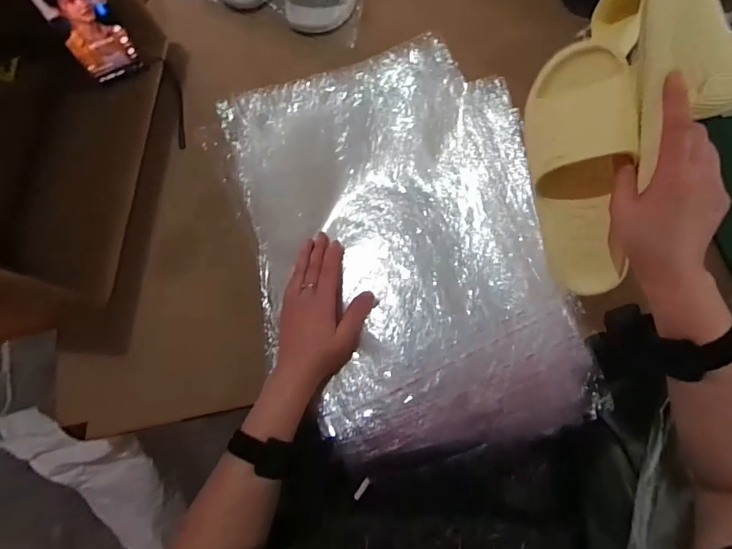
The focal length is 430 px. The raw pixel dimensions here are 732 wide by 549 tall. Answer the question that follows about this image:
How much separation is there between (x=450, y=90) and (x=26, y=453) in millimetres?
759

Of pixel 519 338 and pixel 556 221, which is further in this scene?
pixel 519 338

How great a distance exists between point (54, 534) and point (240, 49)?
1378 millimetres

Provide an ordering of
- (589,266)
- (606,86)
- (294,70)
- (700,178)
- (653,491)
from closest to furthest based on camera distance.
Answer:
(700,178) < (606,86) < (589,266) < (653,491) < (294,70)

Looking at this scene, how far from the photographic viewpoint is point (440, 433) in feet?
1.579

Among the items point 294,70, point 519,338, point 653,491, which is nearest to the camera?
point 519,338

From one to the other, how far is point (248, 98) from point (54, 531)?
1347 mm

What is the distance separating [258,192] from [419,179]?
0.204m

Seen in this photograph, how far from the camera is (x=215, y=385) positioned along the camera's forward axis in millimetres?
554

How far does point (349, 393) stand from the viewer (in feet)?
1.617

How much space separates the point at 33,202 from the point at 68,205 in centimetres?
4.2

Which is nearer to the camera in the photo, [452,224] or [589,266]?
[589,266]

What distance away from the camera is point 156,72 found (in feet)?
2.042

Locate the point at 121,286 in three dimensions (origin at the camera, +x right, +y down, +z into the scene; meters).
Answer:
(-0.301, 0.013, 0.557)

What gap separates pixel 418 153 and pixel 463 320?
0.224 m

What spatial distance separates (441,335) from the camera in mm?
496

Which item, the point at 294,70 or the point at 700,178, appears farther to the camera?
the point at 294,70

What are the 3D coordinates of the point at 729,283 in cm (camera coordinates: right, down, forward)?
(47.1, 1.2, 52.6)

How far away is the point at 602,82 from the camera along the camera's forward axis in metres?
0.369

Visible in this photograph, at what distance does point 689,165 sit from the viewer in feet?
1.061

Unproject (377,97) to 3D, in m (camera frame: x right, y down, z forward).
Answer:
(0.016, -0.235, 0.554)

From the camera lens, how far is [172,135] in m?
0.619

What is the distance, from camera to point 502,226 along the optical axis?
516 mm
